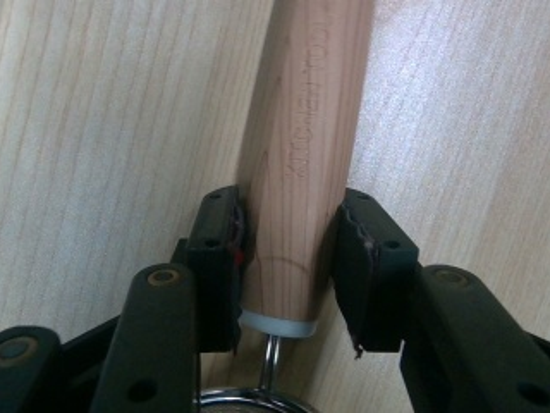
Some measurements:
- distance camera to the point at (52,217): 10.1 cm.
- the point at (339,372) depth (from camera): 11.3 cm.
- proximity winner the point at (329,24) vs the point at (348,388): The point at (329,24).
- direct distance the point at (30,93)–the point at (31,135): 1.1 cm.
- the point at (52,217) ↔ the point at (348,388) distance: 10.0 cm.
